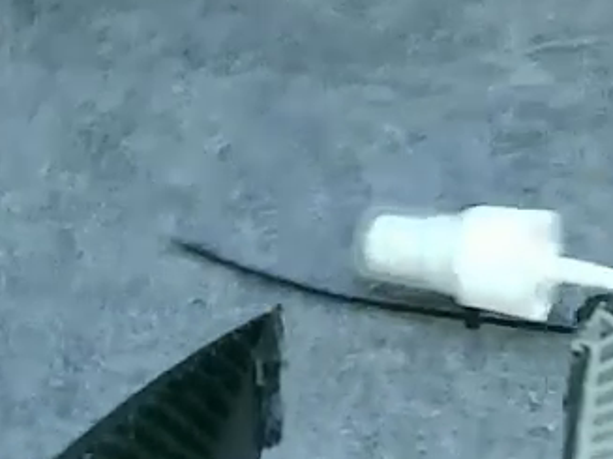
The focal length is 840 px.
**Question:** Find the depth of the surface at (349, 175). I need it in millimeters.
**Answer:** About 203 millimetres.

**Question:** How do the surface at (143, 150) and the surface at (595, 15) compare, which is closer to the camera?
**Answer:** The surface at (595, 15).

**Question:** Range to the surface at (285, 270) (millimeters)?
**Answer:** About 211 millimetres.

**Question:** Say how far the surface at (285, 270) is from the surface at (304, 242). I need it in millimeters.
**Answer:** About 9 millimetres.

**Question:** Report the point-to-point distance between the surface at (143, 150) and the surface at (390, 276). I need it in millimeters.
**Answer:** About 71 millimetres.

